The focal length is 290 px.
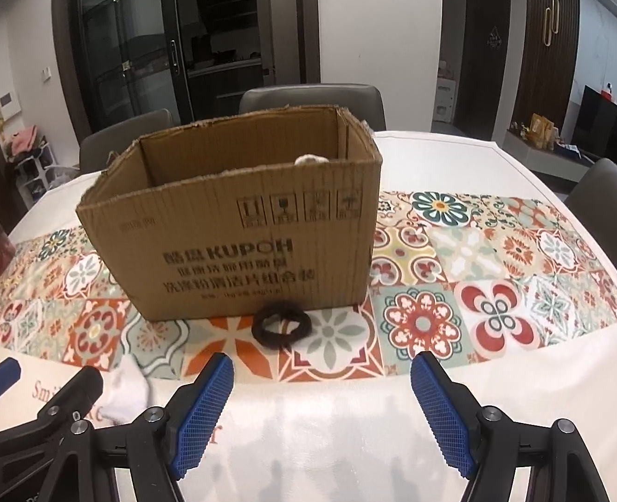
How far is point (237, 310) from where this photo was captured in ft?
0.867

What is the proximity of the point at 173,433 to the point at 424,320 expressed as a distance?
24.5 centimetres

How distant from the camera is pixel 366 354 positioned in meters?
0.236

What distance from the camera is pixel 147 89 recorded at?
1386mm

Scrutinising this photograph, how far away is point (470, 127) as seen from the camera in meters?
2.742

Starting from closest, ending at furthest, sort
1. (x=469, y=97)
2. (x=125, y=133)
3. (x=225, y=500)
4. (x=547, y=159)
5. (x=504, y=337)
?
(x=225, y=500) < (x=504, y=337) < (x=125, y=133) < (x=547, y=159) < (x=469, y=97)

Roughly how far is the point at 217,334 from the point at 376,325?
154 mm

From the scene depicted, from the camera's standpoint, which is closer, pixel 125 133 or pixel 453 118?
pixel 125 133

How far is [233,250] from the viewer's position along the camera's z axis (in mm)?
210

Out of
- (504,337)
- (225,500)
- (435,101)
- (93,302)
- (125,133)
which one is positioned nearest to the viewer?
(225,500)

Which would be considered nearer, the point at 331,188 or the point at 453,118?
the point at 331,188

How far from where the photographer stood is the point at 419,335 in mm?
245

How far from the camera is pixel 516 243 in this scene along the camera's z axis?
0.333 m

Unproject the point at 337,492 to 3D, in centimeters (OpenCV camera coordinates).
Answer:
(1.9, 17.0, 15.0)

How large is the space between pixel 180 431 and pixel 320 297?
199 mm

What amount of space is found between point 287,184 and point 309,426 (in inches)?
6.98

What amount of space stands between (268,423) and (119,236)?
0.615 ft

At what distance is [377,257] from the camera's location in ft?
1.057

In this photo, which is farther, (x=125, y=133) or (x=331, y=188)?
(x=125, y=133)

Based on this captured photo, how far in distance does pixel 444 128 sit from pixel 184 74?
291.2 cm

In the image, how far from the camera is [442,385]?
84 mm

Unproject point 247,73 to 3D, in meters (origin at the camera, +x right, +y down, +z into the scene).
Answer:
(-0.726, -2.108, 2.857)

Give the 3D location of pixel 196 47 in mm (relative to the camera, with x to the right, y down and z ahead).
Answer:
(-1461, -2673, 2820)
